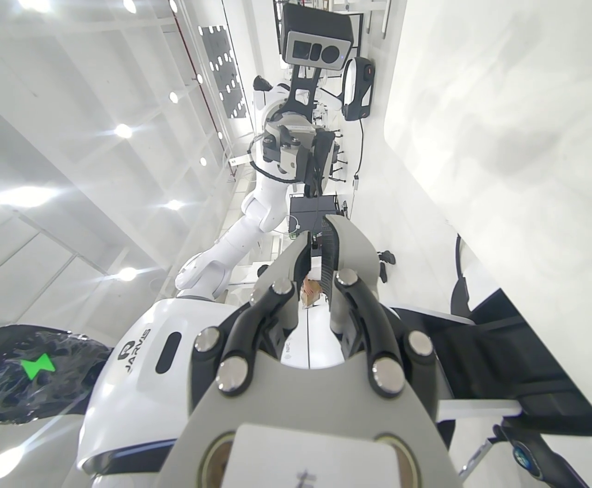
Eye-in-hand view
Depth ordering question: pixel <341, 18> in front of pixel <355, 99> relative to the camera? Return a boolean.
true

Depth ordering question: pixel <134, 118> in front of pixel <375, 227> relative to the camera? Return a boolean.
false

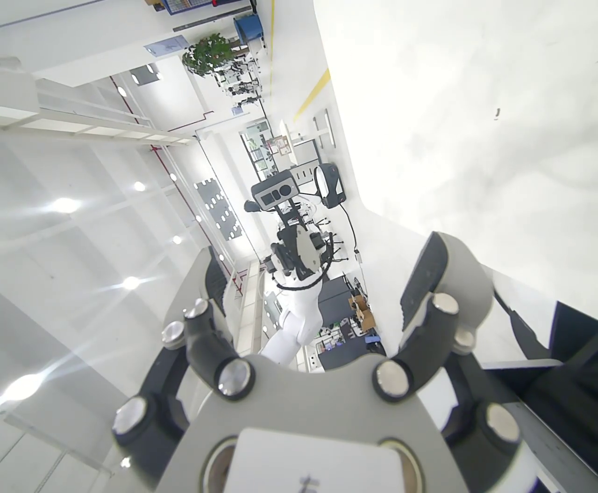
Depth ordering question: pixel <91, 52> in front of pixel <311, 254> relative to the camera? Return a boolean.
false

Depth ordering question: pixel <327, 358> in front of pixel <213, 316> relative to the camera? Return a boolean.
false

